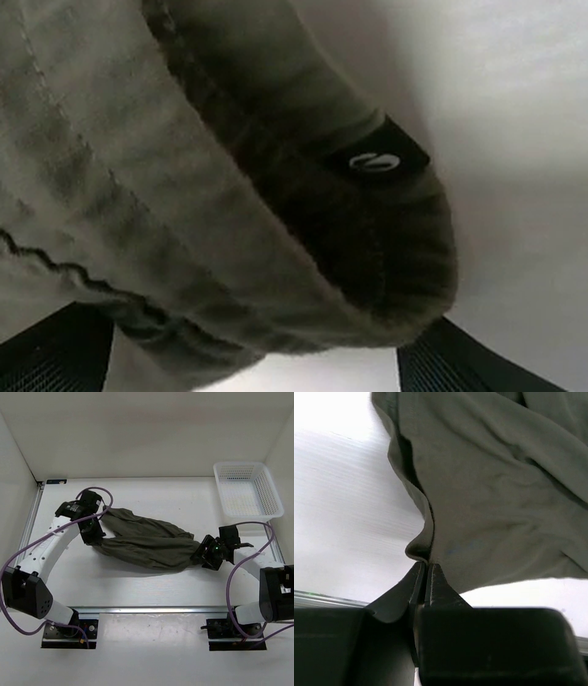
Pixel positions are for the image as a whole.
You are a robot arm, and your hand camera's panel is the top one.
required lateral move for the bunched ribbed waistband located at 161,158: left
